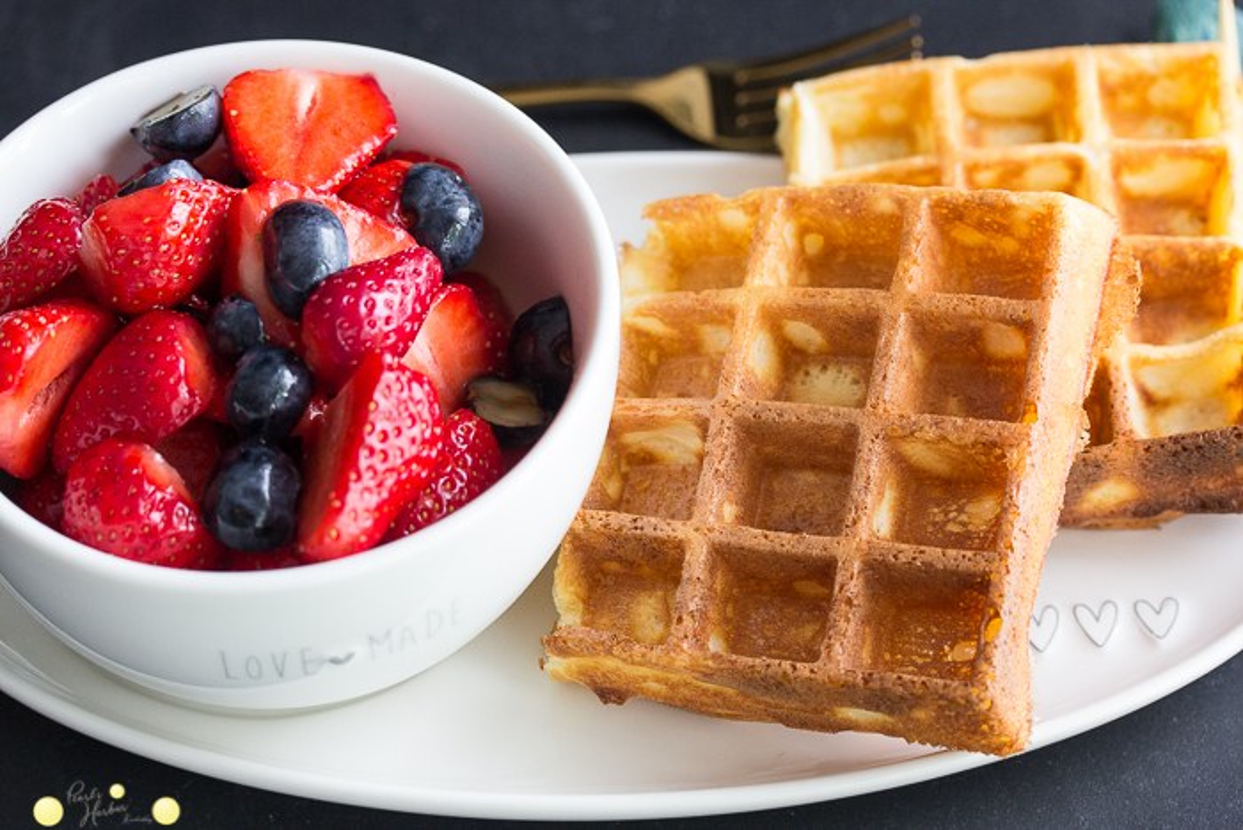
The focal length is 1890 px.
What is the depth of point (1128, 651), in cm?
41.4
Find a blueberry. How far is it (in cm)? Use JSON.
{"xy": [300, 253], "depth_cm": 35.9}
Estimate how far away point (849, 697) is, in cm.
37.9
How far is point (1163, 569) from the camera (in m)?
0.429
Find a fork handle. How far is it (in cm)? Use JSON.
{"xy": [569, 91], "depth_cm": 55.6}
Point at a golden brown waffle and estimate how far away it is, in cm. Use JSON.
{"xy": [839, 457], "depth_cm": 41.7}
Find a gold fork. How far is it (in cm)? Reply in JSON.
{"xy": [730, 87], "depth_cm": 54.7}
